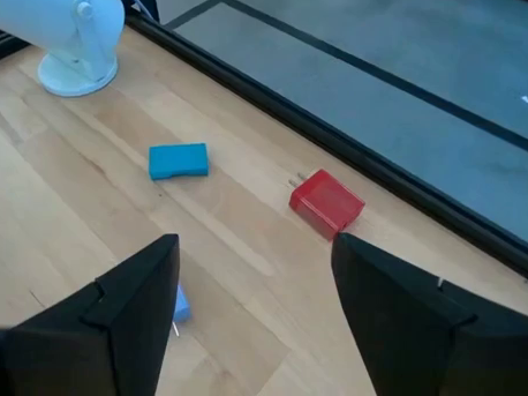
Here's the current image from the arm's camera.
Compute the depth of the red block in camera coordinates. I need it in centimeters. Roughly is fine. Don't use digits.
thirty-six centimetres
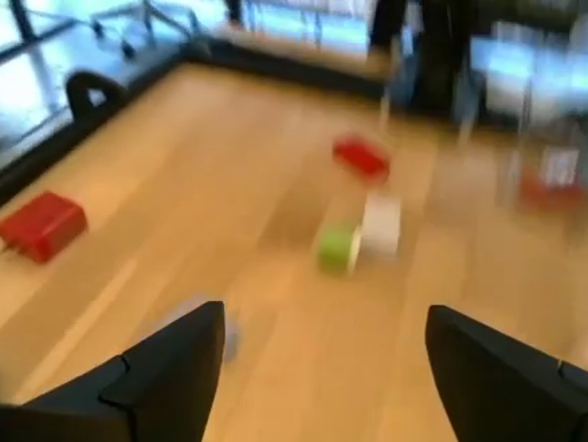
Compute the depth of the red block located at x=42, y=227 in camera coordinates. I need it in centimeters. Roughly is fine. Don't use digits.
thirty-six centimetres
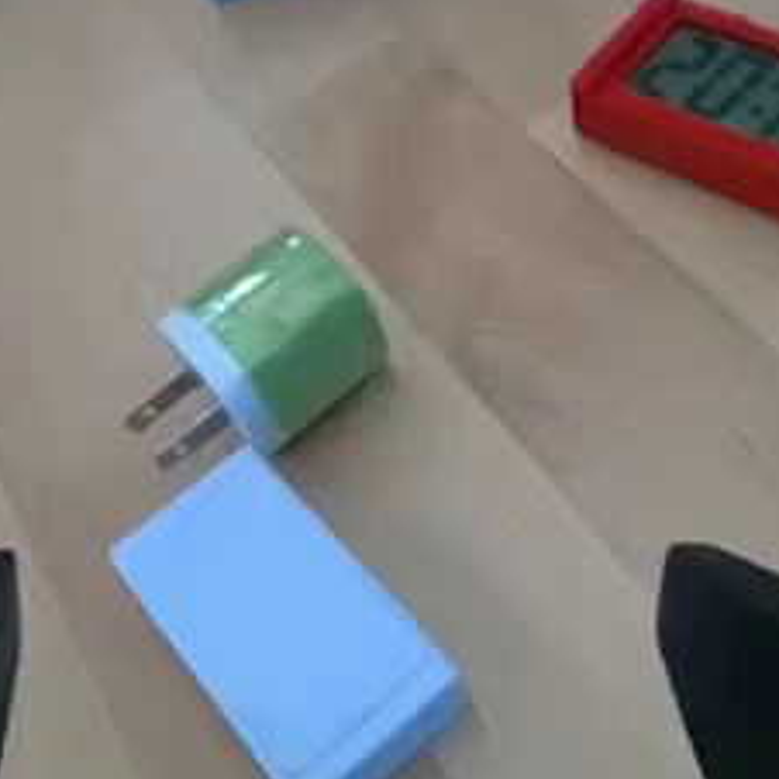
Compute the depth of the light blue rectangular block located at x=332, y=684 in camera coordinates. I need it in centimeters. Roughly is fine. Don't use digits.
nineteen centimetres
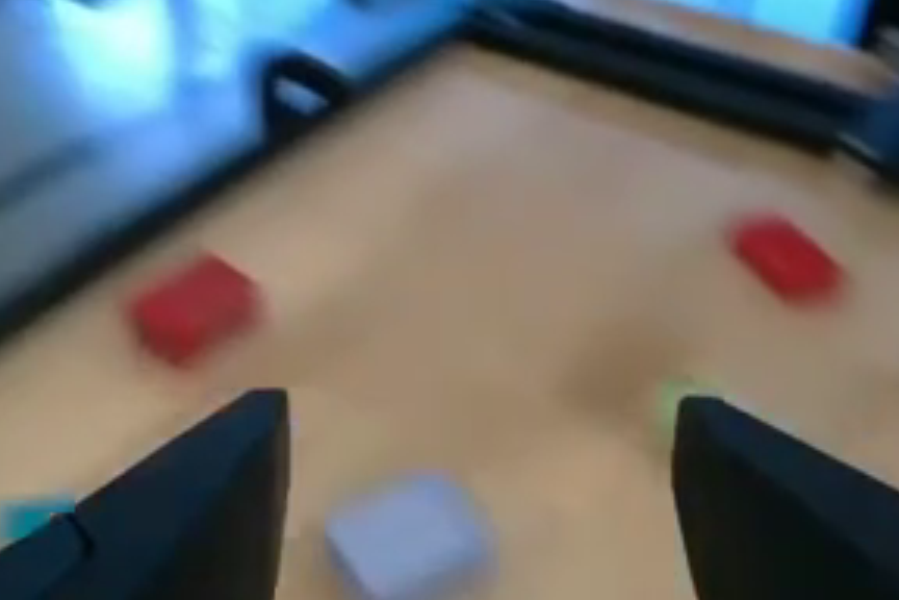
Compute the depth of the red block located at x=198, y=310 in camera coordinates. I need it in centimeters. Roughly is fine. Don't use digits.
fifty-one centimetres
